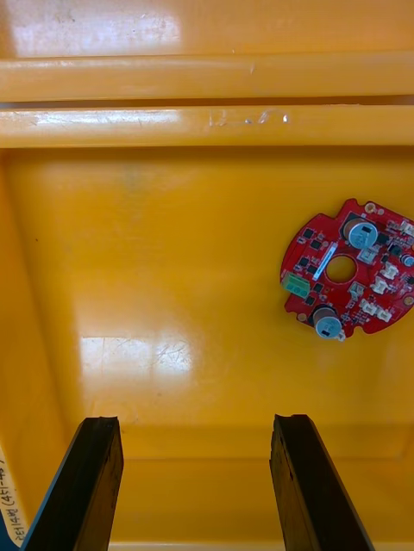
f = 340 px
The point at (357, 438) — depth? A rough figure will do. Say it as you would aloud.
Twenty-nine centimetres.
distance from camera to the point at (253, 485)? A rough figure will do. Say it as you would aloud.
Twenty-nine centimetres.
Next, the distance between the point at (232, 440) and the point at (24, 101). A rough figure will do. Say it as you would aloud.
Twenty-nine centimetres.
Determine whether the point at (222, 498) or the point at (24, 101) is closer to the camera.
The point at (24, 101).
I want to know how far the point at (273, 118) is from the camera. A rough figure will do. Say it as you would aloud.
Thirteen centimetres.
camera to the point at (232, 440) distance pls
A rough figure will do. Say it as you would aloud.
Twenty-nine centimetres.
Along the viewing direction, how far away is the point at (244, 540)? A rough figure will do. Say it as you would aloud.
Twenty-five centimetres.
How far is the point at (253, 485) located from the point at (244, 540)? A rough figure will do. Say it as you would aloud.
Four centimetres.
